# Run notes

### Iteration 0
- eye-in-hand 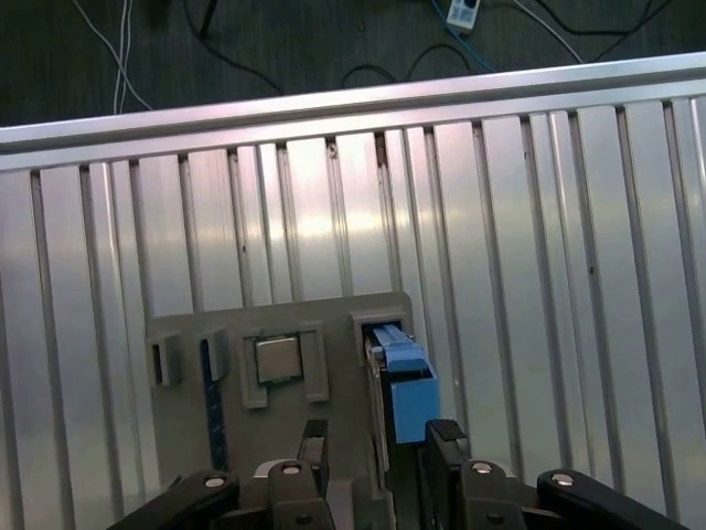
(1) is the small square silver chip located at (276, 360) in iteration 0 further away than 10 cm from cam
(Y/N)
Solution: Y
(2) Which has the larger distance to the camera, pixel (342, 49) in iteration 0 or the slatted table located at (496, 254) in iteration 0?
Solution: pixel (342, 49) in iteration 0

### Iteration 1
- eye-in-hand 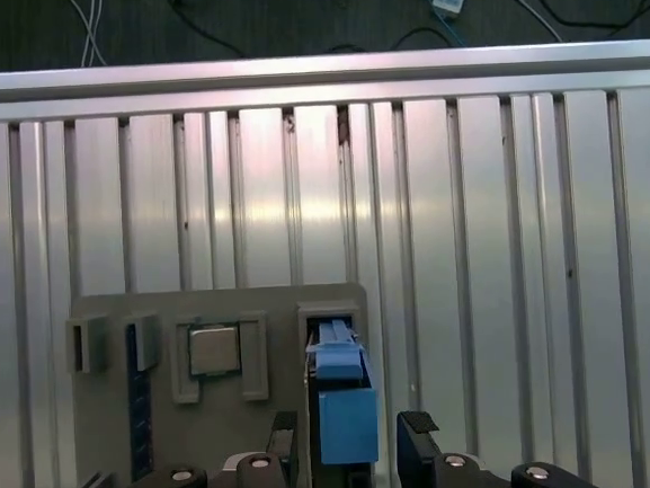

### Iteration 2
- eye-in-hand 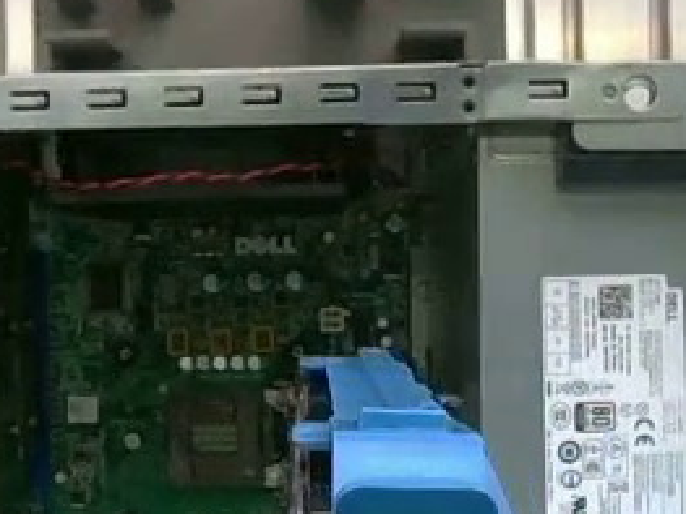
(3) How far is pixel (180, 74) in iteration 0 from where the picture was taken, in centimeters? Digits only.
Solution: 119.0
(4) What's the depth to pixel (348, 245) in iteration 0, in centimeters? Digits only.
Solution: 35.4
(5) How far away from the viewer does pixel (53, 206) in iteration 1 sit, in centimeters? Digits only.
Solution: 32.2
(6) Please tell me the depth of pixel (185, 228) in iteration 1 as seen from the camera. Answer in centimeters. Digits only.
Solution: 32.7
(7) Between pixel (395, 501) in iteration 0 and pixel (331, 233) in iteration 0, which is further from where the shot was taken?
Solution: pixel (331, 233) in iteration 0
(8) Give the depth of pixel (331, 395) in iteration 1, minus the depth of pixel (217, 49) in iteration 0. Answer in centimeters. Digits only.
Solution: -103.2
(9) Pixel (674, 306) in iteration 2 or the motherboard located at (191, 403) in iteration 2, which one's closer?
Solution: pixel (674, 306) in iteration 2
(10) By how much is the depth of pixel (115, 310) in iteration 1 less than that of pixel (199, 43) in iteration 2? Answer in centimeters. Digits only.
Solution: 15.5
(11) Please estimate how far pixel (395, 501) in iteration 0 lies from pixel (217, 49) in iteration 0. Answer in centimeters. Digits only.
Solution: 128.3
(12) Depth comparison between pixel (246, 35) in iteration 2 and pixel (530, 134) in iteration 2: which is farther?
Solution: pixel (246, 35) in iteration 2
